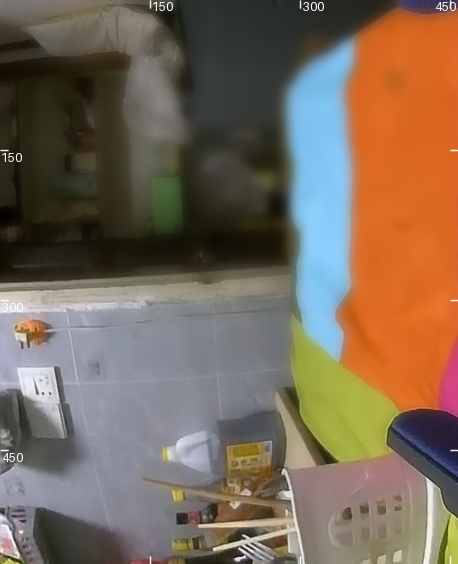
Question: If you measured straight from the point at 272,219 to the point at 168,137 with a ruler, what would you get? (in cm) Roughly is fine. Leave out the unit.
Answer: 79

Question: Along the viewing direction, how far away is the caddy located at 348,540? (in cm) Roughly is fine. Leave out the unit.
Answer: 32

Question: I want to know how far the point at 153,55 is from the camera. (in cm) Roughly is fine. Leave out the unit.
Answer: 126

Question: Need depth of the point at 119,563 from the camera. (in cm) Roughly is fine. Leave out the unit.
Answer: 108

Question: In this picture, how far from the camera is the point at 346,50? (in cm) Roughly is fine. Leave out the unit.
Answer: 44

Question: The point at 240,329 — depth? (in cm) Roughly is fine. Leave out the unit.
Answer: 98

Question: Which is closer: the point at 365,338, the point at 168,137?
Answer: point at 365,338

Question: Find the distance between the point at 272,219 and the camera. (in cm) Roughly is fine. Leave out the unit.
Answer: 203

